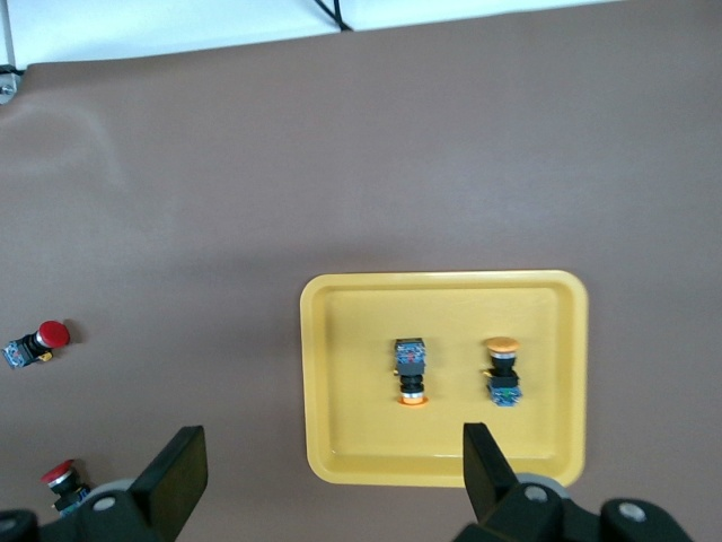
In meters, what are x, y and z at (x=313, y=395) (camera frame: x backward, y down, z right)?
(-0.547, 0.154, -0.063)

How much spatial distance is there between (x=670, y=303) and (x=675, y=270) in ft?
0.127

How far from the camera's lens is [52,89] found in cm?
56.9

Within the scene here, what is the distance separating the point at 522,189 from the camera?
51.5 centimetres

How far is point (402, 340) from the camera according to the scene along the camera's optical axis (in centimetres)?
53.8

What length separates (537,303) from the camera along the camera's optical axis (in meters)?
0.526

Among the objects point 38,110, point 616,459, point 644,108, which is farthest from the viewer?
point 38,110

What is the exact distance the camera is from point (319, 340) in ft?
1.808

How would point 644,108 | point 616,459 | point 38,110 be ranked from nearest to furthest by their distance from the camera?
point 644,108 < point 616,459 < point 38,110

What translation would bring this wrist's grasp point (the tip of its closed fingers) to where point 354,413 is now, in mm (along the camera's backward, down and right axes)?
(-401, 123, -1)

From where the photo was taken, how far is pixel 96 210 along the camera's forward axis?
0.578 m

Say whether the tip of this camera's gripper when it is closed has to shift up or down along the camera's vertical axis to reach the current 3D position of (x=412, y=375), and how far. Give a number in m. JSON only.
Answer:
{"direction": "down", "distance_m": 0.063}

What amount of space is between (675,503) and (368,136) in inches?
22.96

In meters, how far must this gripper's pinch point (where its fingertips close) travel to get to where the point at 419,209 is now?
0.399

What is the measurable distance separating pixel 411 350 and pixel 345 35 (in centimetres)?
38.5

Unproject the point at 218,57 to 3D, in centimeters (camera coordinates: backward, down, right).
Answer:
(-54.1, -26.9, -18.1)

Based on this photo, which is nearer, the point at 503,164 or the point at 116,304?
the point at 503,164

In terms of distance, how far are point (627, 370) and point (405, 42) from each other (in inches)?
18.67

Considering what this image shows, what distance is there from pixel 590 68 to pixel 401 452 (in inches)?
20.31

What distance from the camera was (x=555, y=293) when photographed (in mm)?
522

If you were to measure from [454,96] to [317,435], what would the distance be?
446 millimetres

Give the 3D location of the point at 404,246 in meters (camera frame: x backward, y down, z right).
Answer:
(-0.537, -0.032, 0.050)

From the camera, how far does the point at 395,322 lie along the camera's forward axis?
0.548 metres

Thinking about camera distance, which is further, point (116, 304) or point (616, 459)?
point (116, 304)

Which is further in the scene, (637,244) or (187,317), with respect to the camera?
(187,317)

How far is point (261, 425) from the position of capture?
1.903 ft

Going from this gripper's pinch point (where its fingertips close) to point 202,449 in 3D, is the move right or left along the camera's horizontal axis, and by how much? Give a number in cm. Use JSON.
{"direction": "left", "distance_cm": 4.4}
